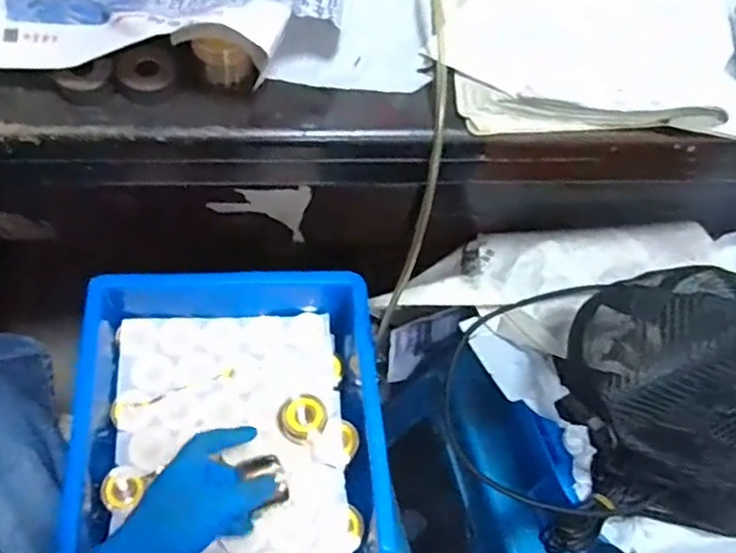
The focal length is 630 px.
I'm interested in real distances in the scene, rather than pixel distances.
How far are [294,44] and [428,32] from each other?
0.332 feet

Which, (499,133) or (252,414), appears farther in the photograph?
(252,414)

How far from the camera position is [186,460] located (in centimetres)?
44.2

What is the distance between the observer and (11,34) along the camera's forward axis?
0.399 metres

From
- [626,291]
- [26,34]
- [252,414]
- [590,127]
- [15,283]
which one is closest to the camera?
[26,34]

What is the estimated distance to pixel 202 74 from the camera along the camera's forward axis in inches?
17.01

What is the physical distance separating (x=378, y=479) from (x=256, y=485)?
0.117m

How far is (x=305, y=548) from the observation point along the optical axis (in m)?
0.523

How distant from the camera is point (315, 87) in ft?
1.497

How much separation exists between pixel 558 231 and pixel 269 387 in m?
0.332

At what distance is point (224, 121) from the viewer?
43.1 centimetres

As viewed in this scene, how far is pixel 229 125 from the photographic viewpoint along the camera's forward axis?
0.431m

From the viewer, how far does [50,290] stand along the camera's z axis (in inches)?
29.66

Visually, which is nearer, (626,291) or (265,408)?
(626,291)

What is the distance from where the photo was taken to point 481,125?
457 millimetres

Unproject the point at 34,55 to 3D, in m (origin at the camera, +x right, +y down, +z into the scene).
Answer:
(-0.218, -0.144, 0.399)

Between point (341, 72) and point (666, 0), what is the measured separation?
0.258m

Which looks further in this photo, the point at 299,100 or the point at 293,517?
the point at 293,517

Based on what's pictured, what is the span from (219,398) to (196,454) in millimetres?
136

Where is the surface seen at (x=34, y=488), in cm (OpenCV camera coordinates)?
(-24.7, 15.7, 43.4)

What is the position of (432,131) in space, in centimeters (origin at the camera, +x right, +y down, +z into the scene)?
(4.3, -10.0, 45.5)

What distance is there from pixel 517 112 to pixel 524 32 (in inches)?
3.18

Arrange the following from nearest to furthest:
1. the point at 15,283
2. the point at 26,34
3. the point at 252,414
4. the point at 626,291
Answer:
the point at 26,34, the point at 626,291, the point at 252,414, the point at 15,283
